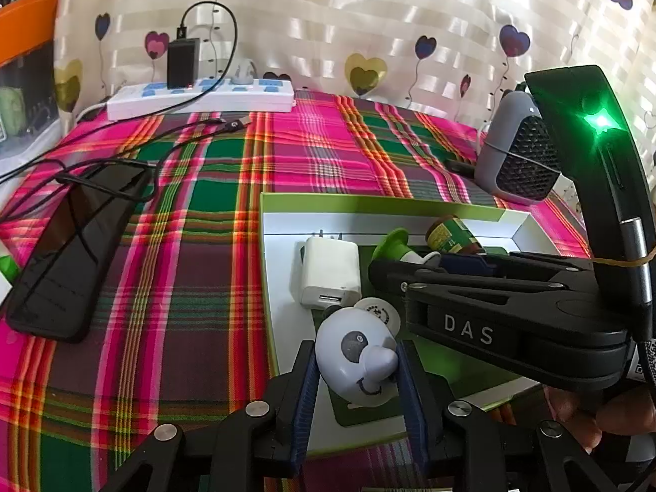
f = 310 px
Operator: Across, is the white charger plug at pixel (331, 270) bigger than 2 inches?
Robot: no
